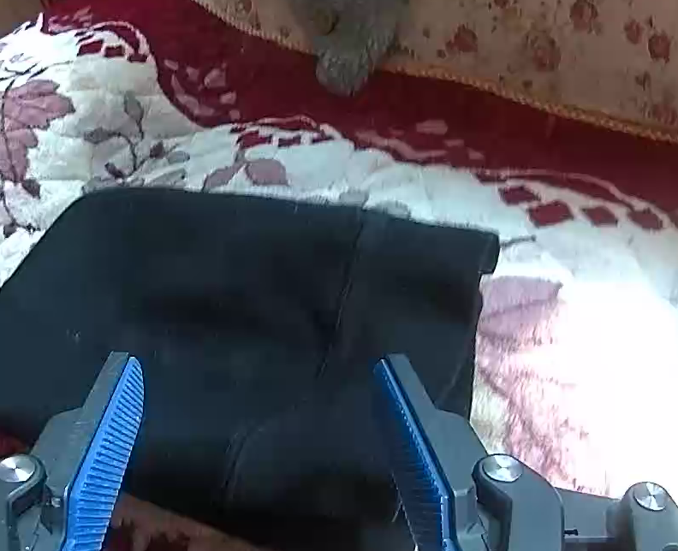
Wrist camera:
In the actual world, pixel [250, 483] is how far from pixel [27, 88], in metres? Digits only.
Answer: 0.50
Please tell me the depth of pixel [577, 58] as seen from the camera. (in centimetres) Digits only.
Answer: 36
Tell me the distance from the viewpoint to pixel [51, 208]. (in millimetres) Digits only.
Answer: 429
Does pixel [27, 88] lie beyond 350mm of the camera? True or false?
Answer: true
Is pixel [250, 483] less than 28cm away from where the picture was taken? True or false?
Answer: true
